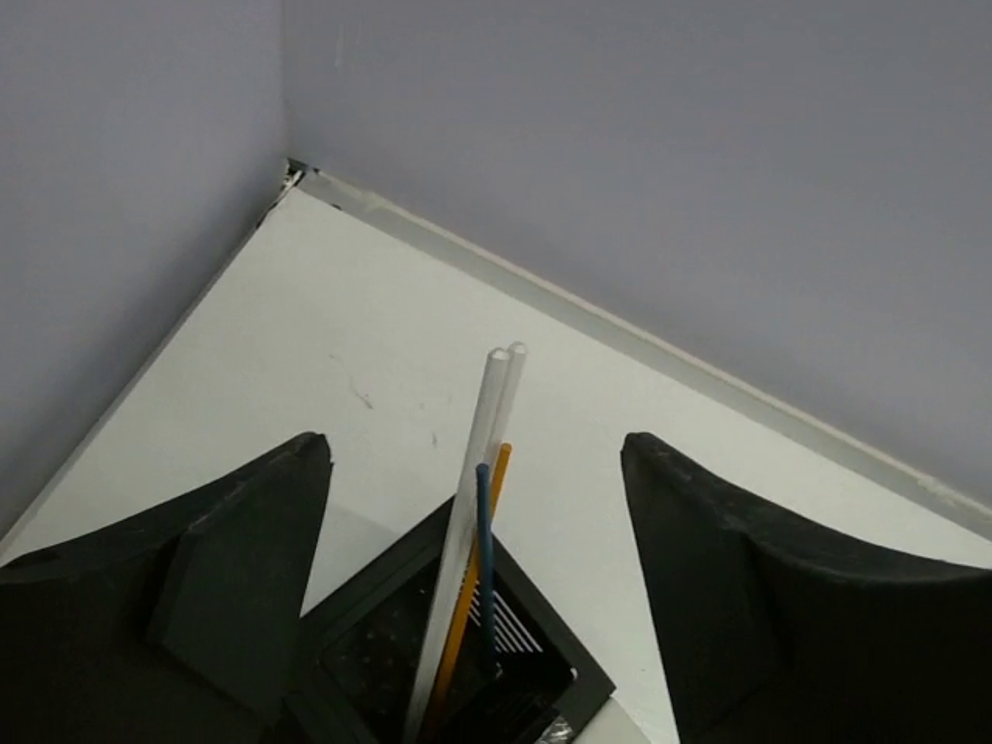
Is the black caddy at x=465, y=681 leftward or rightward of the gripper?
left
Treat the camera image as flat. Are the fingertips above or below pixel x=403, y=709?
above
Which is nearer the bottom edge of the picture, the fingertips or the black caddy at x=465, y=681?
the black caddy at x=465, y=681
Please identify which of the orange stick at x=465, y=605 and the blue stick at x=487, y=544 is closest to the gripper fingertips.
the blue stick
